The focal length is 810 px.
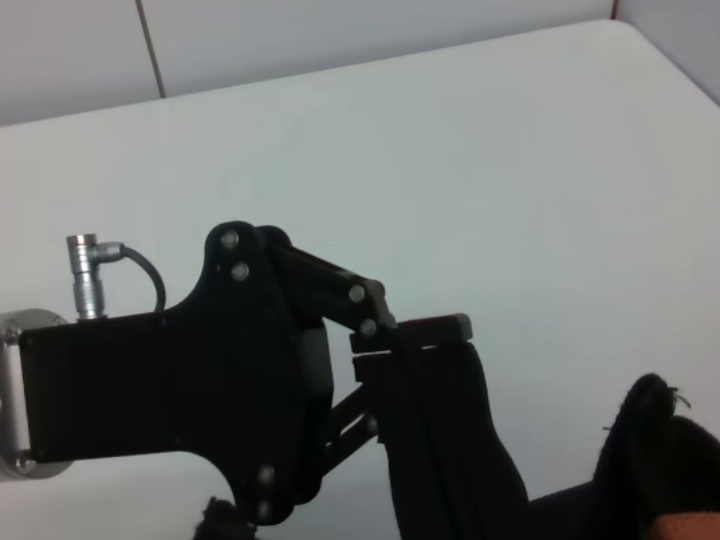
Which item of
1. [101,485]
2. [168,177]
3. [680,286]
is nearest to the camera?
[101,485]

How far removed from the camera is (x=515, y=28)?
28.08 inches

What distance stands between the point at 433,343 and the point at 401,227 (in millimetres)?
331

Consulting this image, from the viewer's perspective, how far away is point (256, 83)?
2.197ft

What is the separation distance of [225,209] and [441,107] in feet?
0.632

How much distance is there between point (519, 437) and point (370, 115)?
30.4cm

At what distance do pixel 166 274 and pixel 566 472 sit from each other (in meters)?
0.269

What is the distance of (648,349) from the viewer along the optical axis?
0.454 m

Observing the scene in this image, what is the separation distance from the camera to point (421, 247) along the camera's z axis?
522mm

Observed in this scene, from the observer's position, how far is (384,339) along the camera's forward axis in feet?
0.701

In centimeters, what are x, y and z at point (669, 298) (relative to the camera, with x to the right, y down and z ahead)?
(18.2, 1.7, 48.0)

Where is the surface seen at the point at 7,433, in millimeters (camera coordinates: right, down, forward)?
(-97, 45, 226)

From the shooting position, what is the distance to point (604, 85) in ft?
2.109

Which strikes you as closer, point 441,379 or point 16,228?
point 441,379

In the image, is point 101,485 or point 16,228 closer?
point 101,485

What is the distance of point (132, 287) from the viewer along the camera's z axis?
50.9 cm

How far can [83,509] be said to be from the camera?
40.0 centimetres

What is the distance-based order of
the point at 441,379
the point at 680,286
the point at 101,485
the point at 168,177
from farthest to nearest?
the point at 168,177
the point at 680,286
the point at 101,485
the point at 441,379

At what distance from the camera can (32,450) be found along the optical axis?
0.232 metres

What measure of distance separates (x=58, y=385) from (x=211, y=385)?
0.151 feet

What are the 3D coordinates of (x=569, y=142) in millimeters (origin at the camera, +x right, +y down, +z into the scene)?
(152, -93, 592)

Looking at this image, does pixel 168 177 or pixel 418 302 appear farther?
pixel 168 177

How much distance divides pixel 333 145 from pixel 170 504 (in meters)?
0.301
